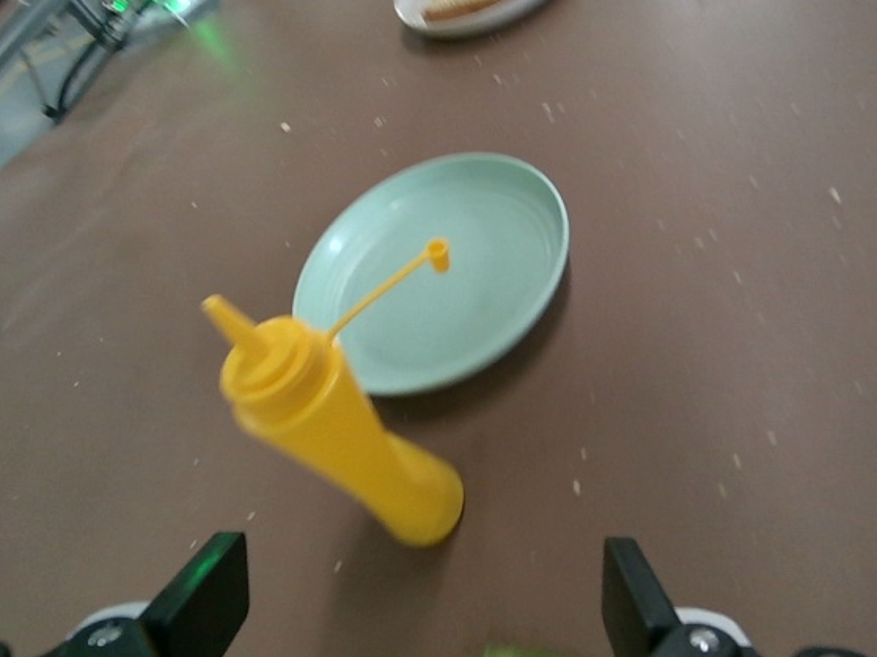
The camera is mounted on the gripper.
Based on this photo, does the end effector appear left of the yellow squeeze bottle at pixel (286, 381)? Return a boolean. false
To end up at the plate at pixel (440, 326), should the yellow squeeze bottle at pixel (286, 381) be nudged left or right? right
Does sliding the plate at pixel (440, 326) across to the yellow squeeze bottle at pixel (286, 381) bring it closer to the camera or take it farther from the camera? closer
